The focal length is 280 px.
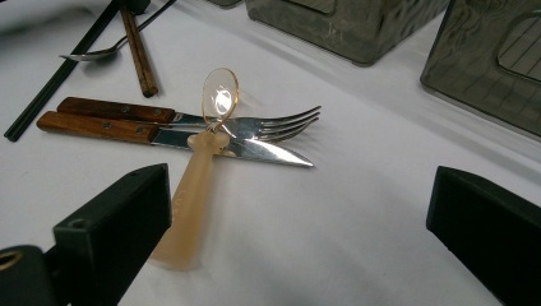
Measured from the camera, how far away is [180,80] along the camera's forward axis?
23.3cm

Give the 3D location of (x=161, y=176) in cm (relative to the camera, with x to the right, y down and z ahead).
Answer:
(-3.2, 0.7, 8.1)

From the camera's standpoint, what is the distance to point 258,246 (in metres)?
0.138

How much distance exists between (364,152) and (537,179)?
8.8cm

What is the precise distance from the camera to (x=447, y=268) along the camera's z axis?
122mm

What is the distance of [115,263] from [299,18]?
22.9 centimetres

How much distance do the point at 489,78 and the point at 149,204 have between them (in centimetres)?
19.3

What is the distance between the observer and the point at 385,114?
0.184 m

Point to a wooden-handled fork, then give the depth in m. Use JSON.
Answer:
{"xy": [190, 117], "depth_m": 0.193}

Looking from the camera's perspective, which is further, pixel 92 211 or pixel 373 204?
pixel 373 204

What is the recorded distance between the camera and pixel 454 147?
0.162 metres

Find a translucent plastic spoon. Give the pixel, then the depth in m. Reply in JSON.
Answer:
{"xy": [197, 185], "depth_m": 0.150}

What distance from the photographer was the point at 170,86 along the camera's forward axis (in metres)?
0.230

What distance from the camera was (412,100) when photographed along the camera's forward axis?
0.189m

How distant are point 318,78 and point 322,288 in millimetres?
149

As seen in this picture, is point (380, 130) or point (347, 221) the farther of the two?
point (380, 130)

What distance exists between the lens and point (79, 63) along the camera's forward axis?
271 mm

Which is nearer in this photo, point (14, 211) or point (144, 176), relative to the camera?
point (144, 176)

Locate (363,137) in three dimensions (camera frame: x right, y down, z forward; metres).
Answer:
(0.058, -0.010, 0.174)
